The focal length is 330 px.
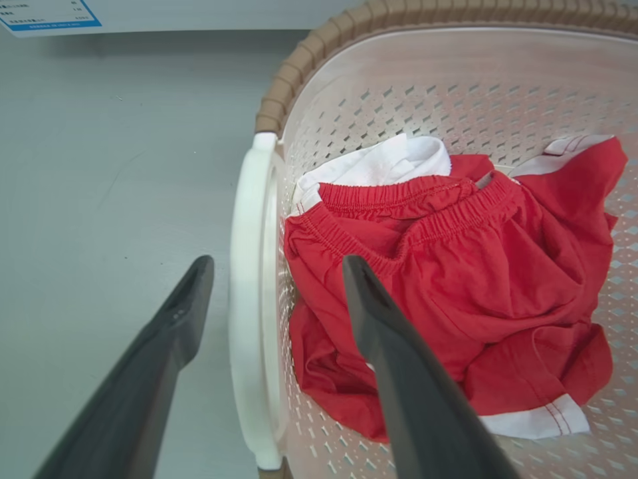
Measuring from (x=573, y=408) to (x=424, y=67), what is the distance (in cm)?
22.9

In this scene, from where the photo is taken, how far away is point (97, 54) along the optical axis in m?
0.255

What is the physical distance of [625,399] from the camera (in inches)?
9.12

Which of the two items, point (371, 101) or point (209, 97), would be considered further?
point (209, 97)

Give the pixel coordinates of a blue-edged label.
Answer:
[42, 13]

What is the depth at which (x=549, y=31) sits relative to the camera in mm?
152

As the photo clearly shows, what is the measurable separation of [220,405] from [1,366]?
184 mm

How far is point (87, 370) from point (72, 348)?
0.85 inches

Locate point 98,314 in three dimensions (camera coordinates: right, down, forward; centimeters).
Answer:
(-17.9, 6.1, 24.0)

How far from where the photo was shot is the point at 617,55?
0.168 meters

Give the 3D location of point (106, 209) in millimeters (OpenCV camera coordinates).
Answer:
(-175, -25, 248)

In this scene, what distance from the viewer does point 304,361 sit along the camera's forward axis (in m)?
0.210

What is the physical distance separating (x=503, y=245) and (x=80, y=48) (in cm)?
36.4

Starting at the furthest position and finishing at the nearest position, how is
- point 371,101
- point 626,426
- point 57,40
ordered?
point 57,40 > point 626,426 > point 371,101

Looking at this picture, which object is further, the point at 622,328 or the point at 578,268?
the point at 622,328

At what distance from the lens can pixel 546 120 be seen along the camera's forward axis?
222 millimetres

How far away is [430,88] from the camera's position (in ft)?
0.605

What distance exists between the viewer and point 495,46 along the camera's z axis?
0.158 metres
